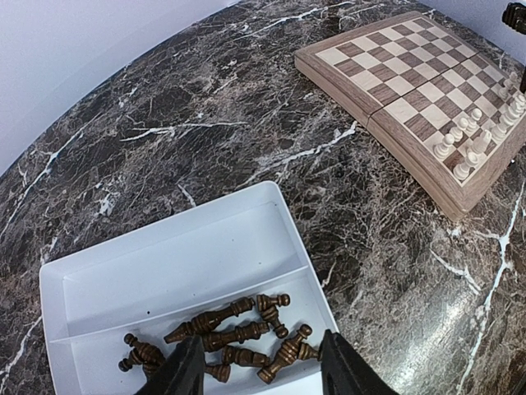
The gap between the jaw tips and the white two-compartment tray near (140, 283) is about 0.199 metres.
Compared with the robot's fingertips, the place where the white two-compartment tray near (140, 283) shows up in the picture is higher.
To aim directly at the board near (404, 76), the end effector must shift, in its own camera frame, up.
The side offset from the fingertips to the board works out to 0.184 metres to the right.
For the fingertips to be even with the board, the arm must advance 0.276 metres.
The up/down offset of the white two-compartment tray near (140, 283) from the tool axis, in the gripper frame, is 0.091 metres down.
